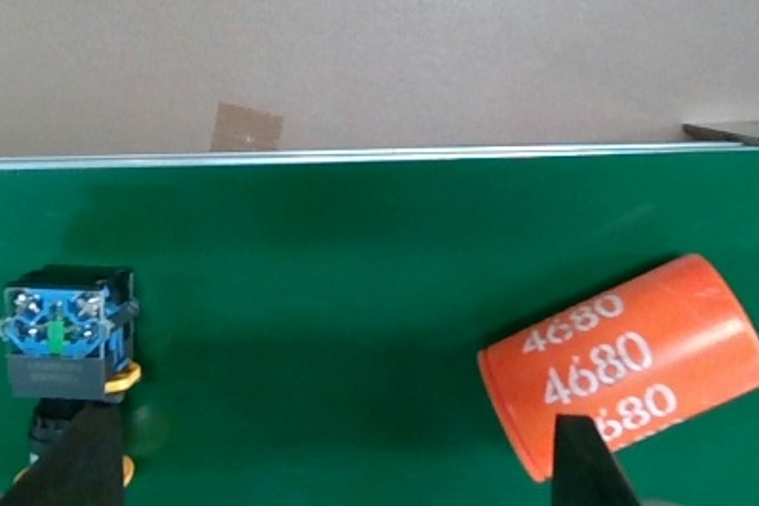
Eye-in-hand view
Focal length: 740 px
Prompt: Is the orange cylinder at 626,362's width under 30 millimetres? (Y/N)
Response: N

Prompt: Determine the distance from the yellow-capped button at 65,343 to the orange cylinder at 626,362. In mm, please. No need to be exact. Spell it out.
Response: one hundred eighty-two millimetres

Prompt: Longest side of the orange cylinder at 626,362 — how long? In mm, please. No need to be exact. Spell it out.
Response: eighty-five millimetres

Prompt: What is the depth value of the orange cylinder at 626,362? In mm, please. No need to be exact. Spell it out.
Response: two hundred thirty millimetres

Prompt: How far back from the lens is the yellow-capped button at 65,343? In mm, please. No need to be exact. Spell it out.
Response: two hundred forty-three millimetres

